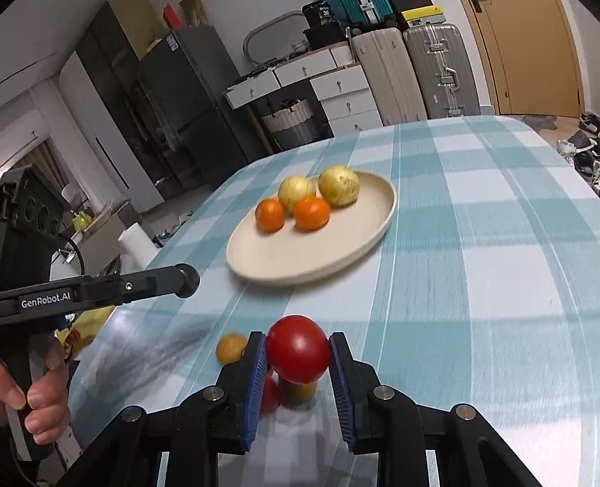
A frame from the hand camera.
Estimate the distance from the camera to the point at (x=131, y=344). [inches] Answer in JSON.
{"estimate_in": 11.4}
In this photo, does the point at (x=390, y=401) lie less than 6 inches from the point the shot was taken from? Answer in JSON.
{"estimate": true}
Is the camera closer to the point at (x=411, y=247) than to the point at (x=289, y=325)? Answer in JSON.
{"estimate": false}
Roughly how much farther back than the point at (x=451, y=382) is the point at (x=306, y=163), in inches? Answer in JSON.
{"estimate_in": 15.7}
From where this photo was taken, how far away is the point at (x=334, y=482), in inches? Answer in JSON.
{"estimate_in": 4.2}
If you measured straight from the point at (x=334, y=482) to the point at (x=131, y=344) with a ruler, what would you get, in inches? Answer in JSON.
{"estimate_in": 11.8}
